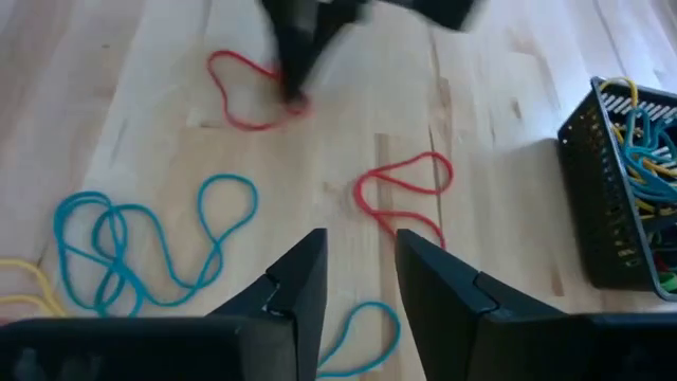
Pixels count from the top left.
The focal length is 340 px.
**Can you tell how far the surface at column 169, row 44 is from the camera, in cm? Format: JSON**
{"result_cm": 24.7}

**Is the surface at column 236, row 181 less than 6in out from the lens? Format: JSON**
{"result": false}

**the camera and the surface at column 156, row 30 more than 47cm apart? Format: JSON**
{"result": false}

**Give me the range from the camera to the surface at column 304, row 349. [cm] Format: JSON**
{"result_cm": 6.4}

